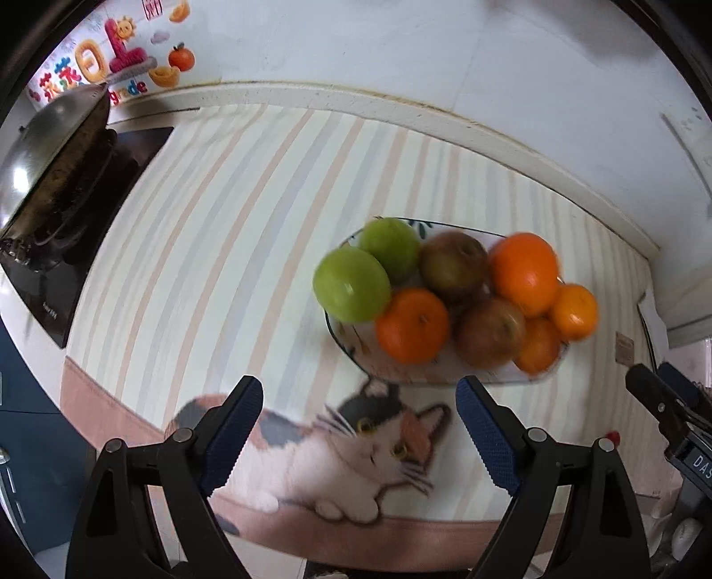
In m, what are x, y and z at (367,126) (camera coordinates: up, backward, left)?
(0.249, -0.329, -0.013)

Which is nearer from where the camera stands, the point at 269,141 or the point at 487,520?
the point at 487,520

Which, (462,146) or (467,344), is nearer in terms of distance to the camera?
(467,344)

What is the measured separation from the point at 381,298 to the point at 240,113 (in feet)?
1.249

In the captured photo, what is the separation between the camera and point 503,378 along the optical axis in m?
0.224

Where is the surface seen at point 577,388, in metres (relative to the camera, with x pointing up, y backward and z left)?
(-0.108, -0.250, -0.277)

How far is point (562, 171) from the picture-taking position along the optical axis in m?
0.298

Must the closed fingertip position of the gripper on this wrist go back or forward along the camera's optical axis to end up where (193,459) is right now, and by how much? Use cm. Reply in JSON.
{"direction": "back", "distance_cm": 7.0}

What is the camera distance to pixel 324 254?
0.270 meters

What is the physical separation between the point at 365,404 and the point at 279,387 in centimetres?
7.9

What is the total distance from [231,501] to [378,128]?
486 mm

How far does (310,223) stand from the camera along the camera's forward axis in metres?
0.279

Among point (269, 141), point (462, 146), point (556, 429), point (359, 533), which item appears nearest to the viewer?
point (359, 533)

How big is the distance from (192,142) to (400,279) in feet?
1.223

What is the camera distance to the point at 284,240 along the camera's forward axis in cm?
27.1

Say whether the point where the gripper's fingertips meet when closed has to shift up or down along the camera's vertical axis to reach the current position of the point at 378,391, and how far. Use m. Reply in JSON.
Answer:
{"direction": "down", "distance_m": 0.045}

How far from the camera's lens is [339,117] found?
0.331 metres

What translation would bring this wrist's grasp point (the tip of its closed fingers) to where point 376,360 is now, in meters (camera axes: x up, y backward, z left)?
(-0.014, -0.095, -0.016)

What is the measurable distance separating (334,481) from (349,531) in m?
0.061

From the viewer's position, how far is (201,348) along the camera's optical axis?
234 millimetres

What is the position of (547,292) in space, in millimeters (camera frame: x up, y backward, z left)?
(9, -201, -168)

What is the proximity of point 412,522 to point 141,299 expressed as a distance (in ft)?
1.231

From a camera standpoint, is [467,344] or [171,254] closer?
[467,344]

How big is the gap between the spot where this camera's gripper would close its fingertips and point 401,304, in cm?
8.9

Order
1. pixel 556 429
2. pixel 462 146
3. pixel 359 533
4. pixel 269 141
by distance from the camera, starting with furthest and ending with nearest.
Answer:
pixel 462 146
pixel 269 141
pixel 556 429
pixel 359 533

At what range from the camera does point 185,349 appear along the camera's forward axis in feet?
0.762

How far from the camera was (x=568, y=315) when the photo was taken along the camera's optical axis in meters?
0.204
